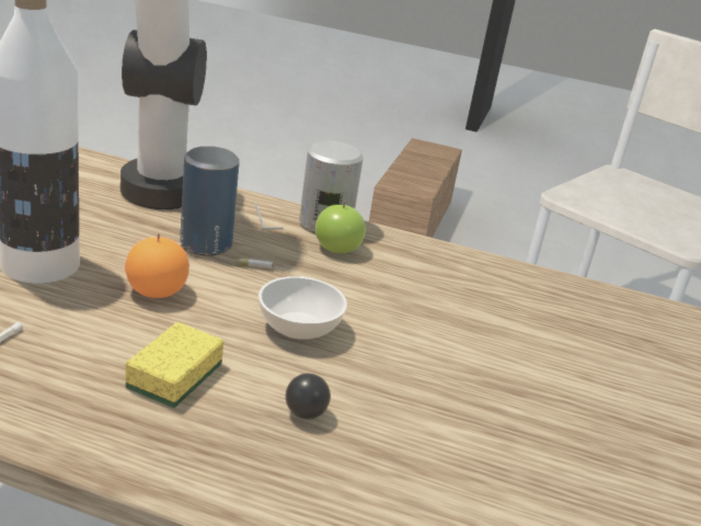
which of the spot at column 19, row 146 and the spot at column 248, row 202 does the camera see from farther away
spot at column 248, row 202
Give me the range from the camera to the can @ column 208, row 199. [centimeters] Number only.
101
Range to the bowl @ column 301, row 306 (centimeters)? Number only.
97
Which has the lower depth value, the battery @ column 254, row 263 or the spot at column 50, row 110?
spot at column 50, row 110
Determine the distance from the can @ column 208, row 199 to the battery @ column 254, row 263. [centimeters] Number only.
10
